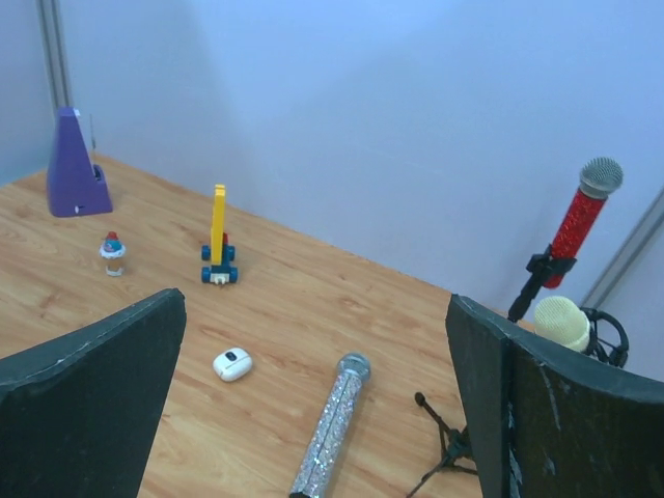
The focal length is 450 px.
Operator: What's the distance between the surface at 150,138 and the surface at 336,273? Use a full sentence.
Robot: A string stretched from the surface at 150,138 to the surface at 336,273 would measure 52.5 cm.
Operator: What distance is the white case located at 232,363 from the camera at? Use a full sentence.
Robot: The white case located at 232,363 is at a depth of 63.9 cm.
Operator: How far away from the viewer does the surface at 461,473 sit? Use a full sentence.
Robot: The distance from the camera to the surface at 461,473 is 59.7 cm.
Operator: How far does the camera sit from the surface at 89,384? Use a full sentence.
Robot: The distance from the camera to the surface at 89,384 is 9.0 cm.
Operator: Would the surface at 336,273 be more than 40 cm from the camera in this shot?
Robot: yes
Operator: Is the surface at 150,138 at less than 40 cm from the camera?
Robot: no
